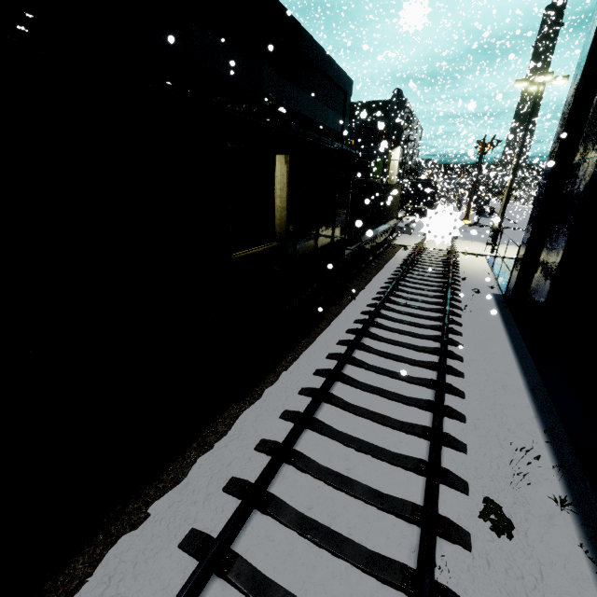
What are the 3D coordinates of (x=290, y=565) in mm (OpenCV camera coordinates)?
(-88, 2967, 3314)

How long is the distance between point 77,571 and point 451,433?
547cm

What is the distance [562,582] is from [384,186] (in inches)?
652

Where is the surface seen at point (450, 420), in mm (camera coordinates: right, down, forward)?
(2787, 2238, 5488)

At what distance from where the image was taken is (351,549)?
3.44 m

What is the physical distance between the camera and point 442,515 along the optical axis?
375 cm

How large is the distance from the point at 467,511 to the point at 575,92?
39.4ft

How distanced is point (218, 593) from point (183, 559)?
21.4 inches

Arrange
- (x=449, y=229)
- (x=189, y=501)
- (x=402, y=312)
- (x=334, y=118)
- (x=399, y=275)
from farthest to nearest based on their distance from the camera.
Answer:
(x=334, y=118)
(x=399, y=275)
(x=402, y=312)
(x=189, y=501)
(x=449, y=229)

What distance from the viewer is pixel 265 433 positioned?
5059 millimetres

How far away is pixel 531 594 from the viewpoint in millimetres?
3236

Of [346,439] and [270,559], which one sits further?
[346,439]

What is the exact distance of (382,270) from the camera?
1545 centimetres

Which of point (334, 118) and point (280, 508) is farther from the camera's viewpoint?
point (334, 118)

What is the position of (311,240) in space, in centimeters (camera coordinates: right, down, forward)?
(34, -155, 795)

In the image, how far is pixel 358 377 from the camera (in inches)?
261

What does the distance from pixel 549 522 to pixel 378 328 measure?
17.9 feet

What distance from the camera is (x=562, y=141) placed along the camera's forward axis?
9406mm

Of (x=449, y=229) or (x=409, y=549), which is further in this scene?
(x=409, y=549)

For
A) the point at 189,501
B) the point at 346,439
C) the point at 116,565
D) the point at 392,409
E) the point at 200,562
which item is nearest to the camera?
the point at 200,562

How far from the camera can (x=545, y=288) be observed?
31.1ft

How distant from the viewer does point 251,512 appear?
3711 millimetres

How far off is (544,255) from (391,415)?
29.3 feet
